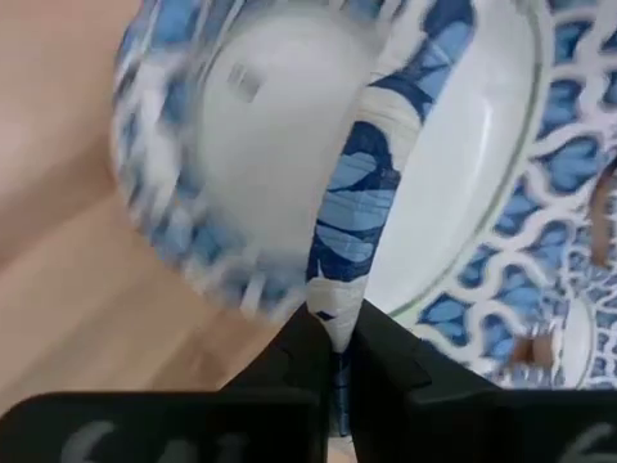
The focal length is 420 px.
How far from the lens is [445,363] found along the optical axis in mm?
67

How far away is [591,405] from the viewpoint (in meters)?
0.035

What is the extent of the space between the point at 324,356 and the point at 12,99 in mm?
206

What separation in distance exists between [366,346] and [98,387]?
19.8cm

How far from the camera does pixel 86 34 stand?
209 mm

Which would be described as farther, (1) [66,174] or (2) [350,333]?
(1) [66,174]

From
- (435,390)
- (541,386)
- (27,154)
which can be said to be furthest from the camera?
(541,386)

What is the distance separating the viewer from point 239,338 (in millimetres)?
264

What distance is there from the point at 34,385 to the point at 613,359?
0.602m

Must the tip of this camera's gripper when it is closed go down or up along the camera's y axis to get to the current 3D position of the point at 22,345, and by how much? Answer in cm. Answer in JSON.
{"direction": "down", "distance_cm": 3.6}

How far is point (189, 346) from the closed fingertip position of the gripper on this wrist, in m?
0.163

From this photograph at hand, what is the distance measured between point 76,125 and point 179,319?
119 millimetres

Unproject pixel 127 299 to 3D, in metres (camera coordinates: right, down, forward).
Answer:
(-0.100, 0.037, 0.224)

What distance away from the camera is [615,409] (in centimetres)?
3.5

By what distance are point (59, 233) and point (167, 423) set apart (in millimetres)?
205

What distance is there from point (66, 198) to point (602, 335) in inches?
23.54

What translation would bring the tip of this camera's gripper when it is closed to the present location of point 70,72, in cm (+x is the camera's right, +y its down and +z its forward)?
(-12.6, -10.1, 9.5)

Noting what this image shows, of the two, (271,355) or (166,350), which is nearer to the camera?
(271,355)

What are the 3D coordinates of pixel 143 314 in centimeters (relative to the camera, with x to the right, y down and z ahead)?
(-9.3, 4.7, 22.9)

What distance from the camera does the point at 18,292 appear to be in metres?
0.195

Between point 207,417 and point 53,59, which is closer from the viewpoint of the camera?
point 207,417

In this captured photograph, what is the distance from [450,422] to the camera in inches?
1.71

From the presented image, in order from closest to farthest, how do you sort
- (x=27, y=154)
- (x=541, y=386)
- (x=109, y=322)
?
(x=27, y=154), (x=109, y=322), (x=541, y=386)

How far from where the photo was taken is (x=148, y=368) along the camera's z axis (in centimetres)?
23.1

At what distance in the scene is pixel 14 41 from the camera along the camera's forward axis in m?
0.191

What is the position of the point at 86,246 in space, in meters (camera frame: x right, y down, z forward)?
(-0.116, 0.008, 0.212)

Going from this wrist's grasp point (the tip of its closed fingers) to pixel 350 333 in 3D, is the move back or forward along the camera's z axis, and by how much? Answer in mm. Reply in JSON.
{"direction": "back", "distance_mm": 28}
